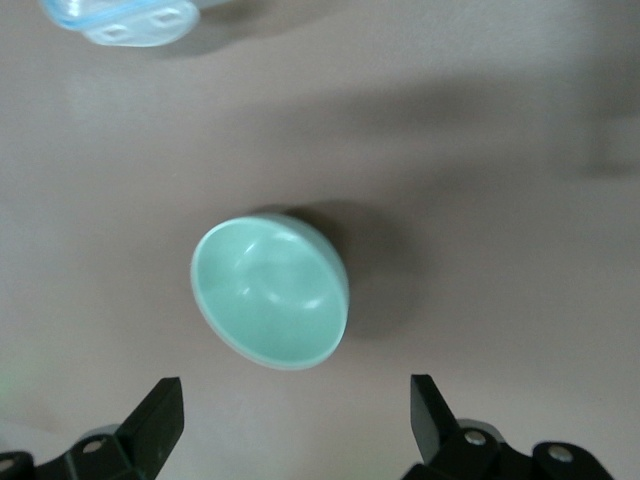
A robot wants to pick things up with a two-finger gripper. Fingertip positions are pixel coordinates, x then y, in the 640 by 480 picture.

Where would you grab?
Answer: [[292, 284], [350, 357]]

